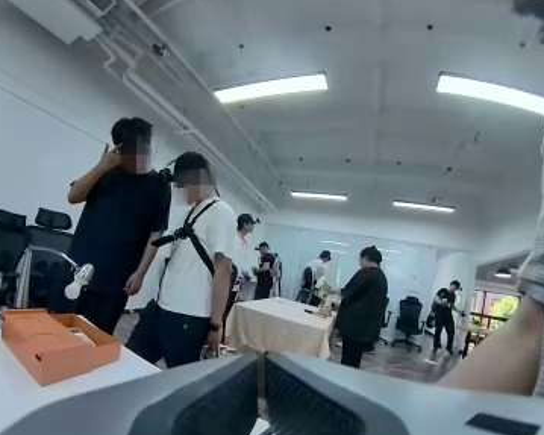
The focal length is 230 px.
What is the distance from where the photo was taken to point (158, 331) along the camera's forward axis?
0.960 metres

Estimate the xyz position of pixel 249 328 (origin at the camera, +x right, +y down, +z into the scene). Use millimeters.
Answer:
(-185, 938, 1783)

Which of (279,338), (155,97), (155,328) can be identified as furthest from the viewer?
(155,97)

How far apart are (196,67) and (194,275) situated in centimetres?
327.8

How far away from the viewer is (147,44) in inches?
81.12

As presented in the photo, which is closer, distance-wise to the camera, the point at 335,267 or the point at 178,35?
the point at 178,35

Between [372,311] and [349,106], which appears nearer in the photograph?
[372,311]

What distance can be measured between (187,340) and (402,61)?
134.24 inches

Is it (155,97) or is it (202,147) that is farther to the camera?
(202,147)

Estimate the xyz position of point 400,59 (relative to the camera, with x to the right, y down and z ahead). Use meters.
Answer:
(1.537, -1.882, 2.264)

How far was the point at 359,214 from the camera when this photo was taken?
17.886 ft

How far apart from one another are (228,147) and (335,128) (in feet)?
6.717

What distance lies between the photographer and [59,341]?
1.131 ft

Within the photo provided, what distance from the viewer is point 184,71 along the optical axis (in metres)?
2.662

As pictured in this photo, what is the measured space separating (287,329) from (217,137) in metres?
3.520

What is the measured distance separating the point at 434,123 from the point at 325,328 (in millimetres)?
3499

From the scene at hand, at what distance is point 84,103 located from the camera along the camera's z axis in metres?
2.035

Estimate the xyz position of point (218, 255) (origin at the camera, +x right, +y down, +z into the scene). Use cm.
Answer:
(-24.1, 17.2, 100.5)

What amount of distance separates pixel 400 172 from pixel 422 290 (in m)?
2.664

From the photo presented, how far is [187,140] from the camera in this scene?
3433mm

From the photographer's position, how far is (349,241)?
5.328m

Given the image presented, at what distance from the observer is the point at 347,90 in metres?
2.990

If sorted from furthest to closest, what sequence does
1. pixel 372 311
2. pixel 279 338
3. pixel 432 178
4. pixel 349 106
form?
pixel 432 178, pixel 349 106, pixel 372 311, pixel 279 338
